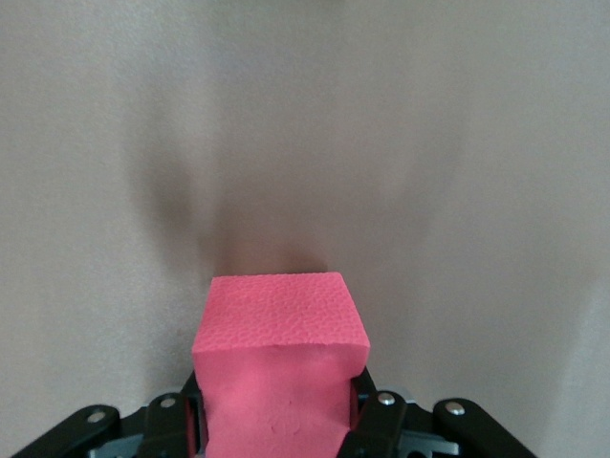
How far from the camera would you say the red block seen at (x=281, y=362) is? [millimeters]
117mm
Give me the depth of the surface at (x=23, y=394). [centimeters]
16.9cm
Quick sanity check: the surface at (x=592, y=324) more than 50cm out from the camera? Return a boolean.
False
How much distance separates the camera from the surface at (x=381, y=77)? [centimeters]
15.7cm
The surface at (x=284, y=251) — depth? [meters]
0.174m
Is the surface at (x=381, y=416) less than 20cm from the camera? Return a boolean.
True
